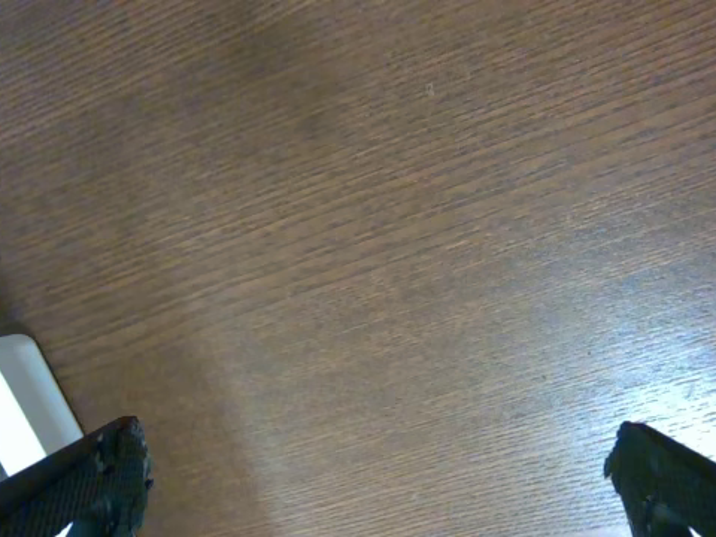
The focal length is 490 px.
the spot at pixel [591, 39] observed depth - 17.9 cm
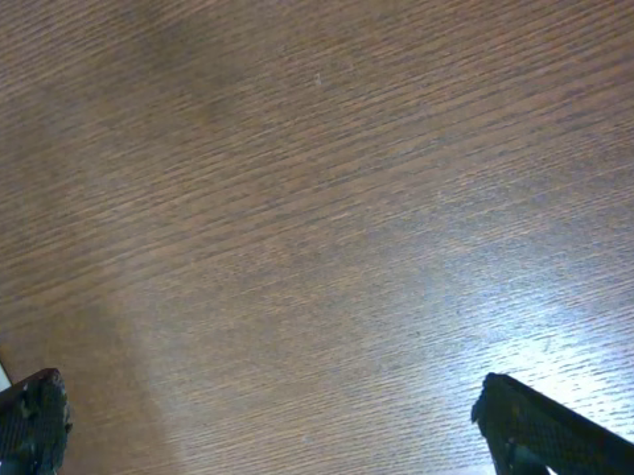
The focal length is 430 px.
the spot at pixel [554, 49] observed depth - 19.2 cm
